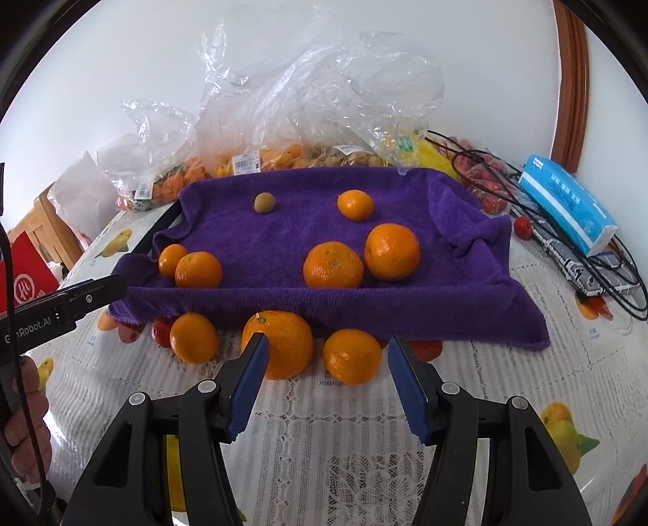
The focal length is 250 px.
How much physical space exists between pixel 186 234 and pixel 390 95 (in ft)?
0.992

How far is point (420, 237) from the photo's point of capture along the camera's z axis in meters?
0.227

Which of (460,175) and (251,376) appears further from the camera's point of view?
(460,175)

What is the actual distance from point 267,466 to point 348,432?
50mm

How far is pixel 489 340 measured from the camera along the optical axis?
0.484 ft

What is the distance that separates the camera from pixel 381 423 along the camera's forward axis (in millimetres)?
121

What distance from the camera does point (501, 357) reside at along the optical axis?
0.457 ft

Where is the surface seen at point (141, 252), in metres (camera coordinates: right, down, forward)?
(-0.198, -0.024, 0.208)

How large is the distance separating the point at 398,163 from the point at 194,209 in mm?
255

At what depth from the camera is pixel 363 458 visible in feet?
0.351

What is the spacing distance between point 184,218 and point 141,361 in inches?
7.53

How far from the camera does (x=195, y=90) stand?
1.111ft

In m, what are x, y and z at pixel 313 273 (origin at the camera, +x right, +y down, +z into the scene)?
(-0.010, -0.001, 0.167)

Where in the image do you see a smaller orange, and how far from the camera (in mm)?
[351, 356], 128 mm

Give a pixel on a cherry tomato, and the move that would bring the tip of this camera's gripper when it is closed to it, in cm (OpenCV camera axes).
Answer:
(523, 227), offset (22.7, -9.3, 9.6)

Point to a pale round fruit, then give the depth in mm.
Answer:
(264,202), 268 mm

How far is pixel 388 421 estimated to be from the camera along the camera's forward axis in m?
0.121

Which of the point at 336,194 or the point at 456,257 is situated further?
the point at 336,194

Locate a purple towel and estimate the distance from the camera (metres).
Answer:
(284, 227), 0.254 metres

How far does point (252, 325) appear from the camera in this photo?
13.5cm

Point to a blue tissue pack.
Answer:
[567,211]

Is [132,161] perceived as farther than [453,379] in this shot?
Yes
